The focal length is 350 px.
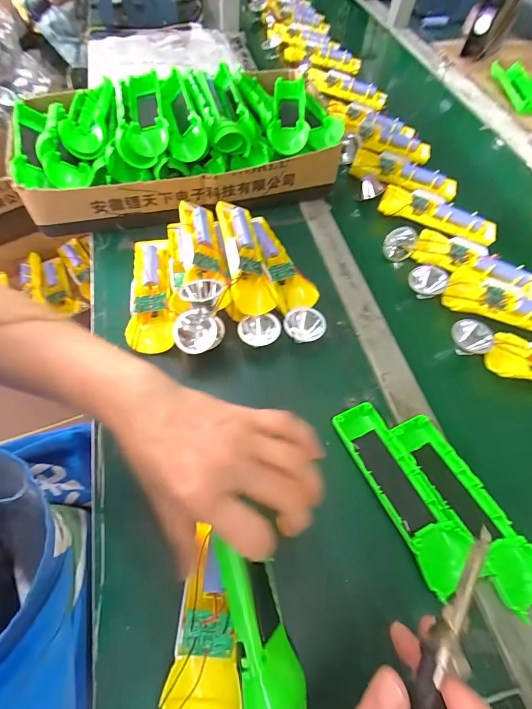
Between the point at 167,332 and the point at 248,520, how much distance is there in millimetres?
248

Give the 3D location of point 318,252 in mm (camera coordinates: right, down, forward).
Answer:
(68, -134, 469)

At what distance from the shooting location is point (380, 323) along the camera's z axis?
426mm

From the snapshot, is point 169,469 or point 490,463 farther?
point 490,463

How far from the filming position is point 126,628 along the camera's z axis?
26.7 cm

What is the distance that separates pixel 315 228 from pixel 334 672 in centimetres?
48.3

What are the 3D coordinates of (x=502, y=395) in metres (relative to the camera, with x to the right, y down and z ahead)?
(0.281, 0.049, 0.431)

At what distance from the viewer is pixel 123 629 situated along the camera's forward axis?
267mm

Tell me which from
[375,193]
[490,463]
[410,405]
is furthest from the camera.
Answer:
[375,193]

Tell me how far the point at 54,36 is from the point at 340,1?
3.062 ft

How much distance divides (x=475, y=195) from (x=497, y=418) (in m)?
0.669

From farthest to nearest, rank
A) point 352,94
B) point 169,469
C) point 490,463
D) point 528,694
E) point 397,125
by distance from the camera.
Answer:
point 352,94
point 397,125
point 490,463
point 528,694
point 169,469

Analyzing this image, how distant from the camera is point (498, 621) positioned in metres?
0.286

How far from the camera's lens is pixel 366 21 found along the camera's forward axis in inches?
44.51

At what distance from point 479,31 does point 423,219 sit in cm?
65.2

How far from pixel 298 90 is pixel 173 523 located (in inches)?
23.94

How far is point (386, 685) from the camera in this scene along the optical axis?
0.585 feet

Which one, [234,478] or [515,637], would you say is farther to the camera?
[515,637]

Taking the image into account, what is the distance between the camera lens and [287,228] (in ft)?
1.700

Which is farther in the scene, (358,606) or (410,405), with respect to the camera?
(410,405)

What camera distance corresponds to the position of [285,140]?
0.477 metres

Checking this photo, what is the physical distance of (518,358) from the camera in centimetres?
39.9

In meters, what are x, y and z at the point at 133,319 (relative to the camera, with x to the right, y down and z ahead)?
(-0.145, -0.038, 0.379)
